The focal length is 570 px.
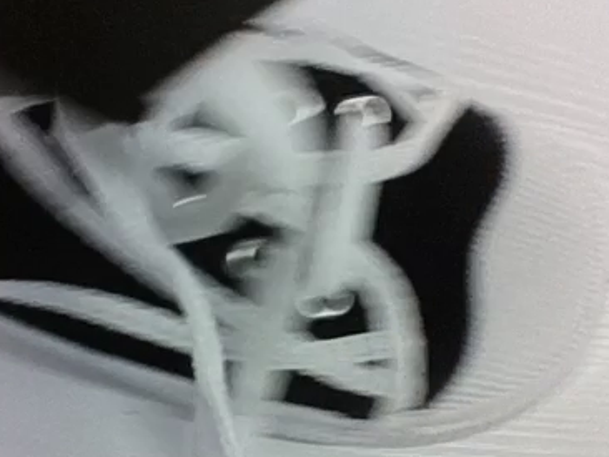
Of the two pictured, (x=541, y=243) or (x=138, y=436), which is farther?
(x=541, y=243)

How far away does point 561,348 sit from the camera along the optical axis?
0.578ft

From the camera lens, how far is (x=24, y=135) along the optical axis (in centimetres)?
13.5

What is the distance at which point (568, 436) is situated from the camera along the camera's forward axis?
173mm

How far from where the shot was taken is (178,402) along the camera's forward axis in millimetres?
149

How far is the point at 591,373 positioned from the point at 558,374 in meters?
0.016

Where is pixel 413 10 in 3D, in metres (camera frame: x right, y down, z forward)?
(0.039, -0.077, 0.189)

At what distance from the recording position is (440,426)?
161mm

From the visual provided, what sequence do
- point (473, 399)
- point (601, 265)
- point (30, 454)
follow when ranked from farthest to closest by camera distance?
point (601, 265) → point (473, 399) → point (30, 454)

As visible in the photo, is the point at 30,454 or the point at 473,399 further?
the point at 473,399

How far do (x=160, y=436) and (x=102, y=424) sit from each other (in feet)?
0.056

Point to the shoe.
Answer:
(440, 216)

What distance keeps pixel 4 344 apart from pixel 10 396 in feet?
0.049

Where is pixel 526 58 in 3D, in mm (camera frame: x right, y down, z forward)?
(84, -65, 198)

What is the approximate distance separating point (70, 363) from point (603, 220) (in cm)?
18.6

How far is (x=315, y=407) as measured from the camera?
0.150 m

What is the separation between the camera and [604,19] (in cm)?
21.7

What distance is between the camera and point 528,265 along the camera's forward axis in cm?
17.5
